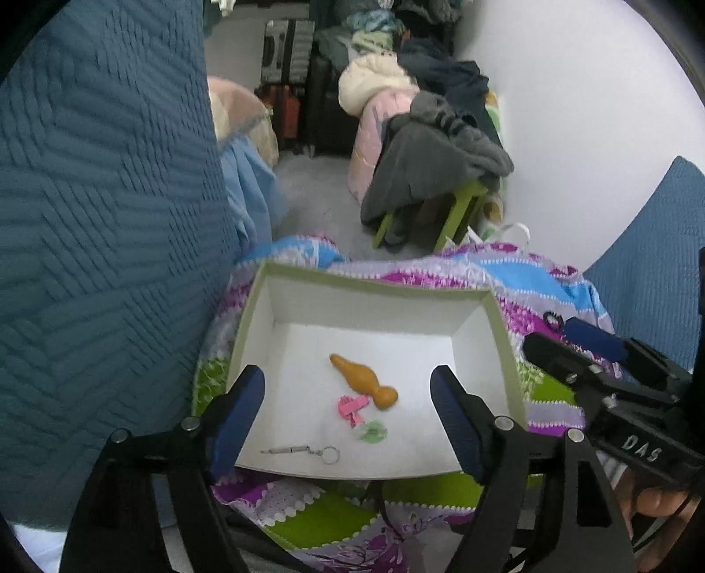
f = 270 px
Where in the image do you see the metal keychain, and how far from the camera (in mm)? (295, 449), 241 mm
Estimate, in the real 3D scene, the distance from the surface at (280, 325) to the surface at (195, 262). 136 mm
